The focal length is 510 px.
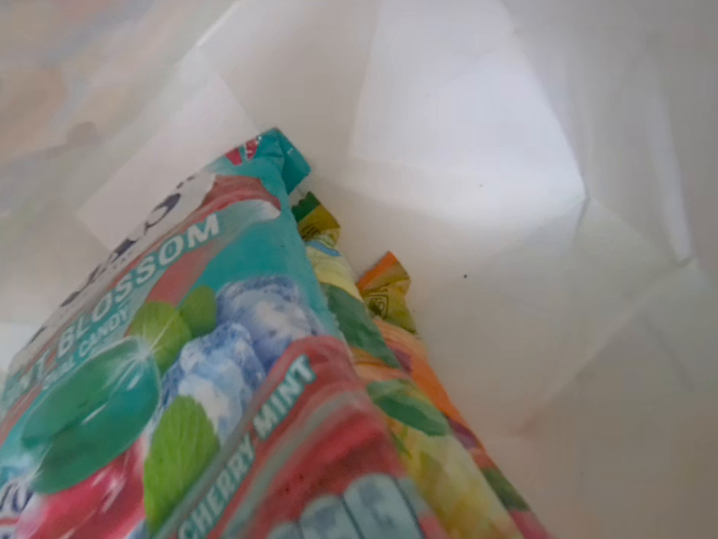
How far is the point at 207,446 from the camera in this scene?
0.090 meters

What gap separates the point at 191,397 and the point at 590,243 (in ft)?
0.448

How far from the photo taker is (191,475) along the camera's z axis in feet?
0.290

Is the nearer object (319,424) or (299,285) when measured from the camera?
(319,424)

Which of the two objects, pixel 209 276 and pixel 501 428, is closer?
pixel 209 276

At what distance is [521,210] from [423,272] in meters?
0.035

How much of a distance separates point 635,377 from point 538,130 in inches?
3.13

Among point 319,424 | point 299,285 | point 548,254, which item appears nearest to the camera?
point 319,424

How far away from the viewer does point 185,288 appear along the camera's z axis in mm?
117

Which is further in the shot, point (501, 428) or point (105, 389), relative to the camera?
point (501, 428)

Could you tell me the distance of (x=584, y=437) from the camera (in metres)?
0.167

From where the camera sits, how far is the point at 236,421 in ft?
0.295

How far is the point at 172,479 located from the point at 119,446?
0.74 inches

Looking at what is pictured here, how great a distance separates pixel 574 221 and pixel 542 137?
0.096ft

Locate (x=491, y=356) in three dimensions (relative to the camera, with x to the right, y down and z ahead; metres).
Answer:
(0.040, 0.027, 0.181)

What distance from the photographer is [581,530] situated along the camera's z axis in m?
0.159

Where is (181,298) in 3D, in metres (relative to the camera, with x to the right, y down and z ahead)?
(-0.041, 0.006, 0.115)

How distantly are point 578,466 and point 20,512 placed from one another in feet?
0.502

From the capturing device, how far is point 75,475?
0.099 m

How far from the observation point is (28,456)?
0.354ft

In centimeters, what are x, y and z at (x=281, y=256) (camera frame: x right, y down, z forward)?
(-1.7, -0.2, 11.0)

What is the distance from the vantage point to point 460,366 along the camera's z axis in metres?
0.182

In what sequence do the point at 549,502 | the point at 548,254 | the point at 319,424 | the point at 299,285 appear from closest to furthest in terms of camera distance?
the point at 319,424
the point at 299,285
the point at 549,502
the point at 548,254
